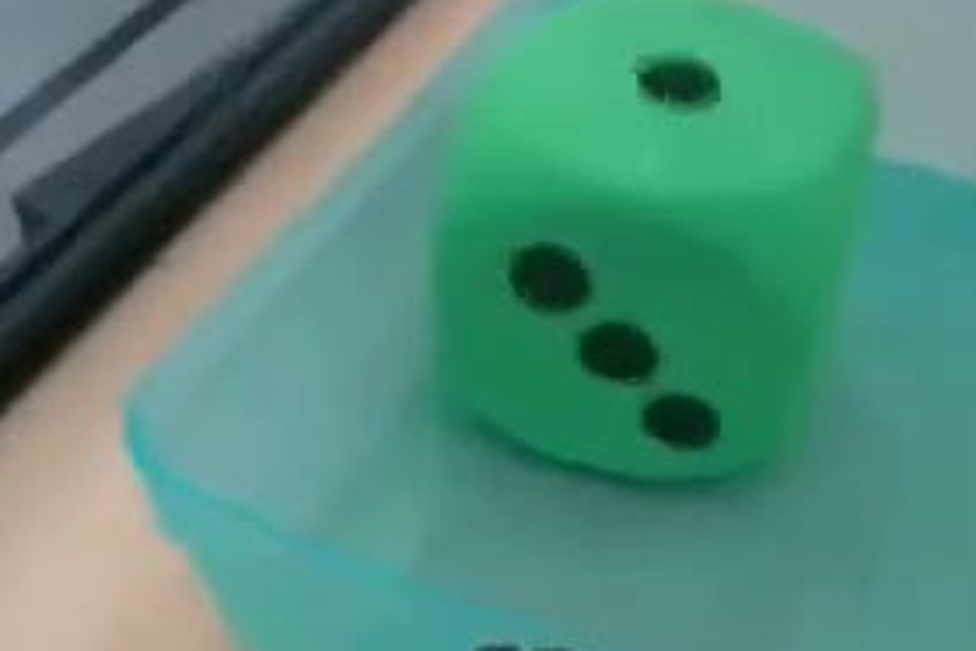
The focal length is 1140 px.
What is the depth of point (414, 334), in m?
0.285
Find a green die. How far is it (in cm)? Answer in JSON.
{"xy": [655, 229], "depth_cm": 20.4}
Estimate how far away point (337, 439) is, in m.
0.265
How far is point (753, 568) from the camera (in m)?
0.245
